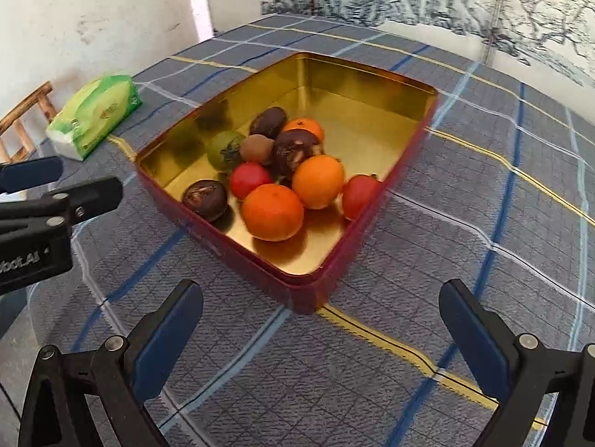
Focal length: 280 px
Prompt: How far is it from the orange at x=273, y=212 over to the tin at x=241, y=260?
Response: 4.0 cm.

Prompt: How wide does the hand have to open to take the orange?
Response: 4.0 cm.

Prompt: How far does the tin lie from the point of view of this shot?
Response: 15.0 cm.

Prompt: Tell me the distance from the viewpoint to the orange.
Response: 17.6 cm.

